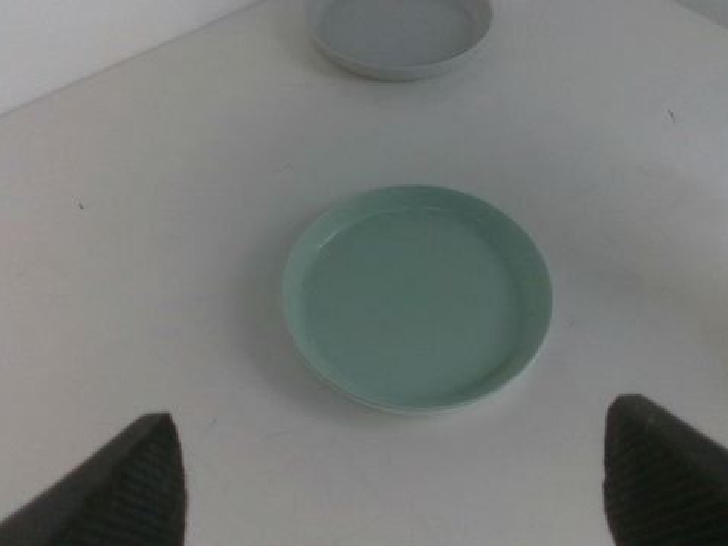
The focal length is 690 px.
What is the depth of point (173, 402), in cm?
44.9
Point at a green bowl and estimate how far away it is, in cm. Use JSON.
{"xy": [416, 295], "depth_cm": 48.6}
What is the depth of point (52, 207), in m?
0.56
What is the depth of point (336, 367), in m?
0.45
